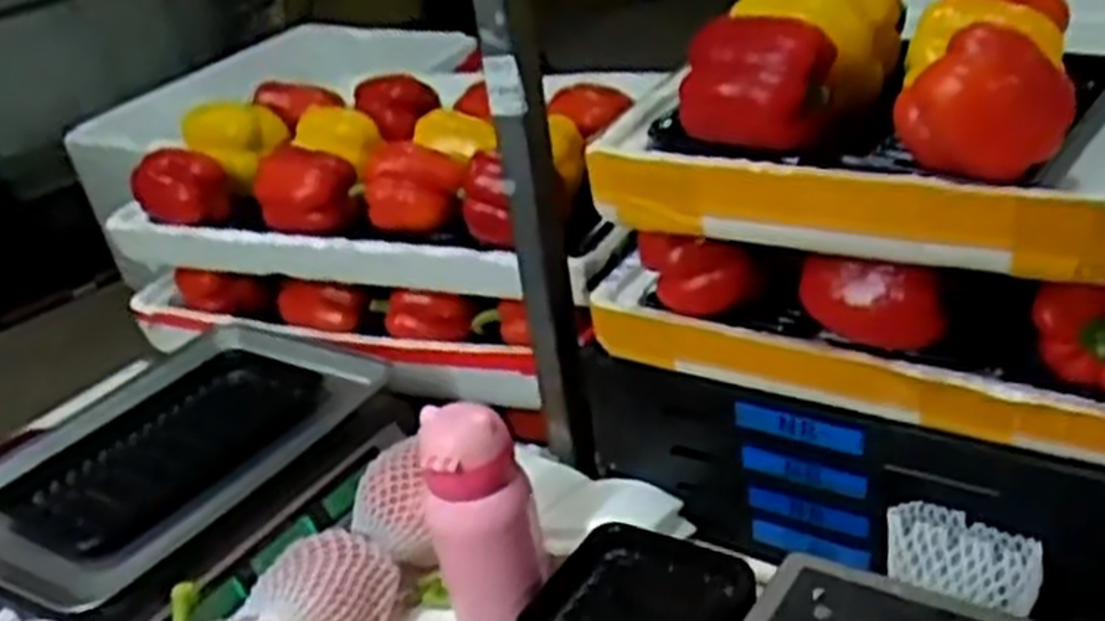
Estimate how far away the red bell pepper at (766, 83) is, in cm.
65.7
